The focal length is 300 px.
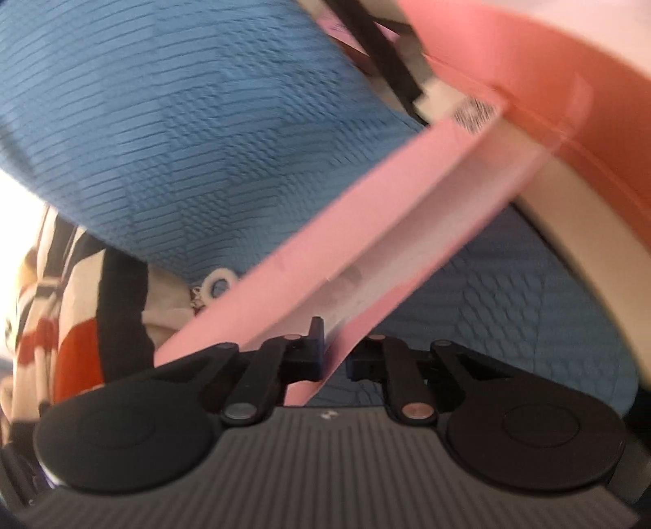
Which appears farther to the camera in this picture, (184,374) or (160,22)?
(160,22)

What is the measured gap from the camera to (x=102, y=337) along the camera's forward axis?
26.2cm

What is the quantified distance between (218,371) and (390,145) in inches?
10.61

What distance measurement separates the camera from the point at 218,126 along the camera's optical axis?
262 mm

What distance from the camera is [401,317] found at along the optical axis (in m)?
0.204

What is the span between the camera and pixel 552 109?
5.95 inches

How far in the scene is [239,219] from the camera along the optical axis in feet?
1.070

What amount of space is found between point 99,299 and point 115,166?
157 mm

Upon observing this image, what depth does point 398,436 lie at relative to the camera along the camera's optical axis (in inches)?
2.00

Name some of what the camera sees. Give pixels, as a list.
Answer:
- pink flat cardboard box (326,261)

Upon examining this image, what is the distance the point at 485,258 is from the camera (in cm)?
18.9

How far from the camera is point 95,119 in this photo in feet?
0.693

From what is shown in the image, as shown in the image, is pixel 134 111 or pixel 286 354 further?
pixel 134 111

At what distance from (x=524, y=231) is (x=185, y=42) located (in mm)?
312

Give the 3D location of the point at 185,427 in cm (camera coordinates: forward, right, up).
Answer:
(5.0, -2.9, -3.4)

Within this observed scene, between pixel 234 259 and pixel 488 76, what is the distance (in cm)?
30.2

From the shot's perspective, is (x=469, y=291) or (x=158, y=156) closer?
(x=469, y=291)

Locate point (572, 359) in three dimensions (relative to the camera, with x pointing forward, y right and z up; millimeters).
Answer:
(108, 118, -49)
